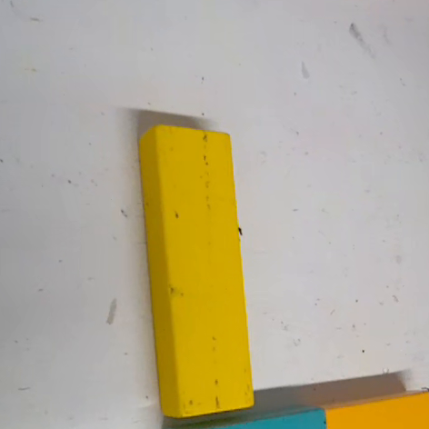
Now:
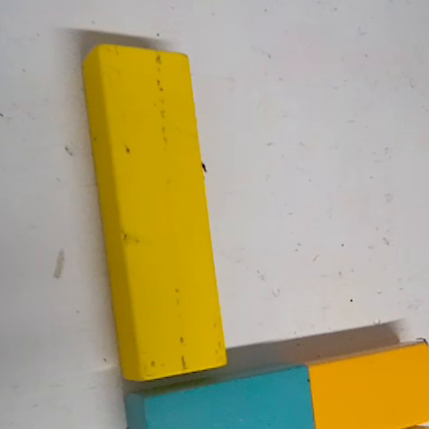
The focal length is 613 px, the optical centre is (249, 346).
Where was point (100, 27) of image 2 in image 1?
[155, 107]
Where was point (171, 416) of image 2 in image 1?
out of view
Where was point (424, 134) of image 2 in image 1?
out of view
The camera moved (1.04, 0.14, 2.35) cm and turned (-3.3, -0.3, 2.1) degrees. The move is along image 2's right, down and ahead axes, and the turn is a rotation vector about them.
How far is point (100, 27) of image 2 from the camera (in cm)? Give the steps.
Same point in image 1: (155, 107)
Lens distortion: small, but non-square pixels can throw off triangulation
Depth by eye ≈ 18.6 cm
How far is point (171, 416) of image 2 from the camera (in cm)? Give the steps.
Same point in image 1: out of view, so can't triangulate
Depth by eye ≈ 17.9 cm
